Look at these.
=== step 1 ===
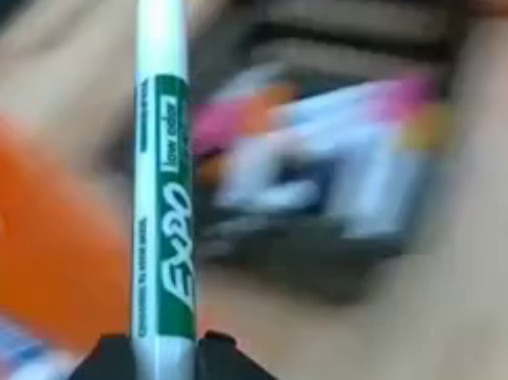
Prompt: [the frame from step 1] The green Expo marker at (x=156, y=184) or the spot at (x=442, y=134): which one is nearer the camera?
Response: the green Expo marker at (x=156, y=184)

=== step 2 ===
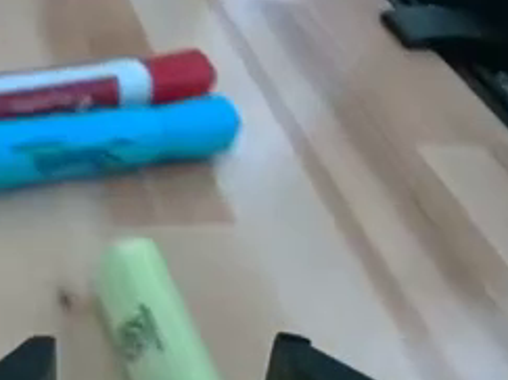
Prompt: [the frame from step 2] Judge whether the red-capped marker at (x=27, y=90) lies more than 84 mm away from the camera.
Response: yep

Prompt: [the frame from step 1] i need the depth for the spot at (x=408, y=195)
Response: about 267 mm

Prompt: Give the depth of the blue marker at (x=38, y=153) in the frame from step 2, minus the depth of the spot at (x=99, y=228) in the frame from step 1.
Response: -38 mm

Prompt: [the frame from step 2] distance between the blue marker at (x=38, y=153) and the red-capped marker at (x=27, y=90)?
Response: about 22 mm

